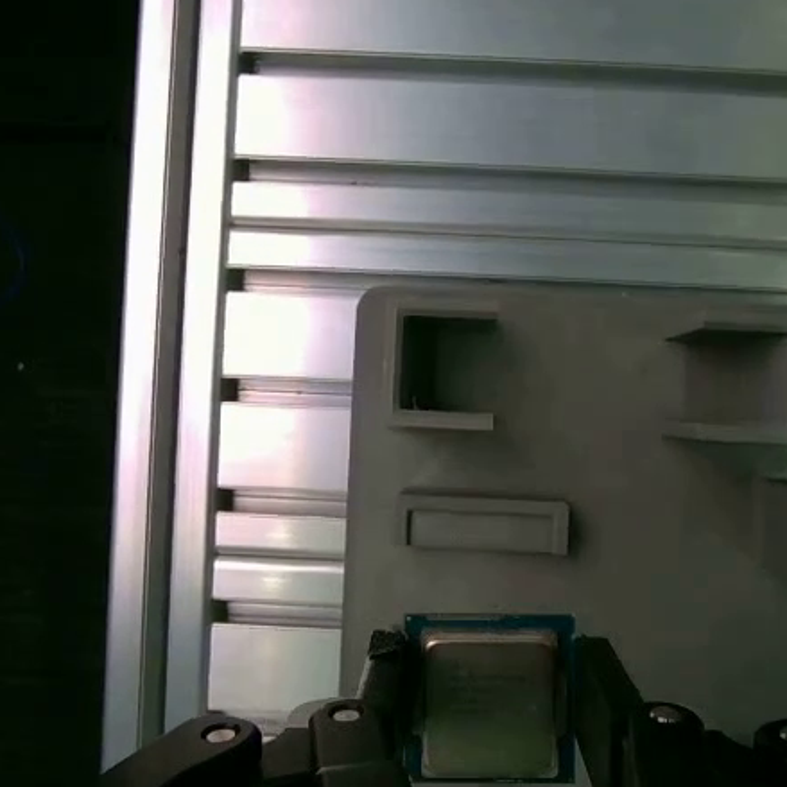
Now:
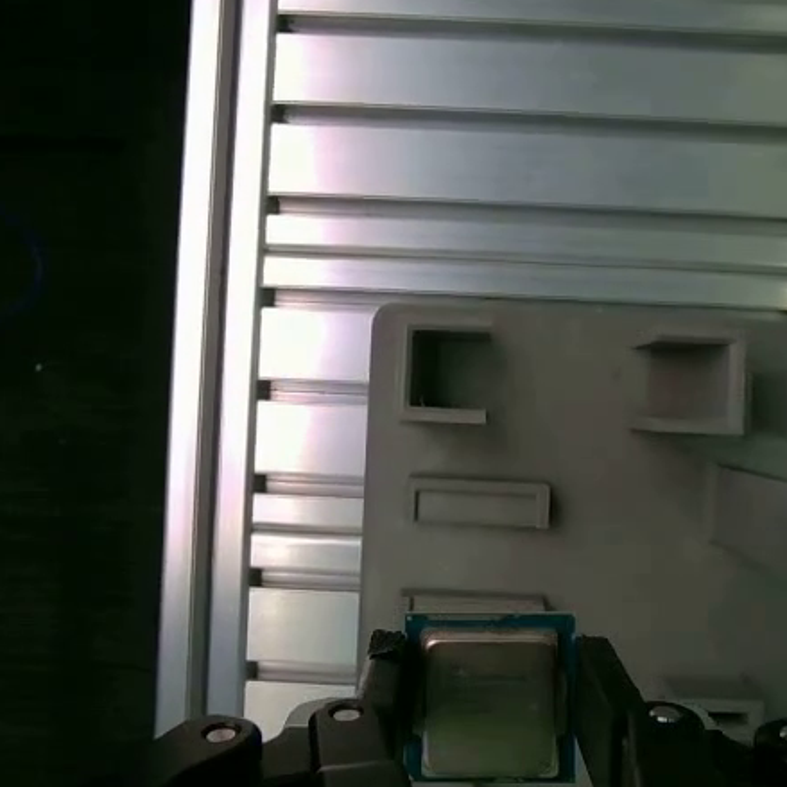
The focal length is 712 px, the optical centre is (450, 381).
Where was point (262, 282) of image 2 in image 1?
[227, 261]
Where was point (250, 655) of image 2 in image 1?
[212, 702]
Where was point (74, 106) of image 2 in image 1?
[58, 95]
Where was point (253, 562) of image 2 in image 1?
[216, 592]
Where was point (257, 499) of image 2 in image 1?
[221, 518]
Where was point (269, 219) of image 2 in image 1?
[236, 187]
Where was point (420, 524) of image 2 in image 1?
[413, 548]
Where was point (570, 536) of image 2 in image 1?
[592, 565]
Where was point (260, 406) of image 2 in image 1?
[225, 408]
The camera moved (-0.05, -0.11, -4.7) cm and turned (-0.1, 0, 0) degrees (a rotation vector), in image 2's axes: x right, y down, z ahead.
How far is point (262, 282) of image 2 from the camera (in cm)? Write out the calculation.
In image 1: (227, 261)
Lens distortion: small
With the camera's turn undone = (227, 261) rotated by (0.1, 0, 0) degrees = (227, 260)
Disparity in x = 227 - 262 = -35 px
Pixels from centre = 227 - 450 = -223 px
Depth = (focal length * move right - pixels from centre * move ahead) / disparity = (712 * (-0.05) - (-223) * (-4.7)) / (-35) = (-35.6 - 1048.1) / (-35) = -1083.7 / (-35) = 31.0 cm
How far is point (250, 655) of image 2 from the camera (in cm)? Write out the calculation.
In image 1: (212, 702)
Lens distortion: small
With the camera's turn undone = (212, 702) rotated by (0.1, 0, 0) degrees = (212, 701)
Disparity in y = 701 - 655 = 46 px
Pixels from centre = 701 - 381 = 320 px
Depth = (focal length * move down - pixels from centre * move ahead) / disparity = (712 * (-0.11) - 320 * (-4.7)) / 46 = (-78.32 - (-1504)) / 46 = 1425.68 / 46 = 31.0 cm
